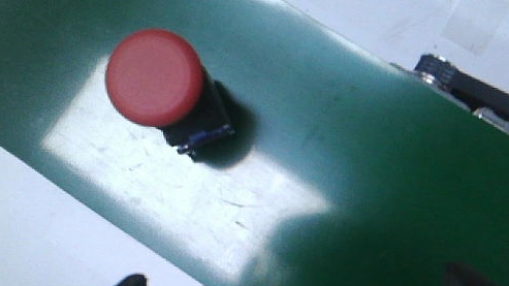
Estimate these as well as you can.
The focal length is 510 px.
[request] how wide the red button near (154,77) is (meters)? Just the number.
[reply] 0.033
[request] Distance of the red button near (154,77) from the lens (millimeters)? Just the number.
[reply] 176
